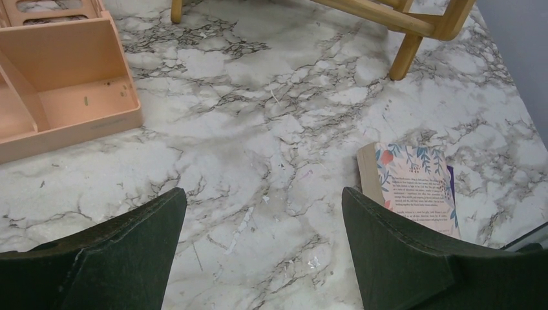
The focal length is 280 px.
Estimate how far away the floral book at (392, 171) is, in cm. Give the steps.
Real size ≈ 14.1 cm
Endpoints: (357, 157), (453, 196)
Apparent size = √((453 − 357)² + (196 − 157)²) = 104 px
Distance from the camera = focal length × real size ÷ apparent size = 280 × 14.1 ÷ 104 = 38.0 cm
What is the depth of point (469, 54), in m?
0.569
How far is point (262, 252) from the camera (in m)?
0.310
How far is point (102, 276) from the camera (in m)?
0.077
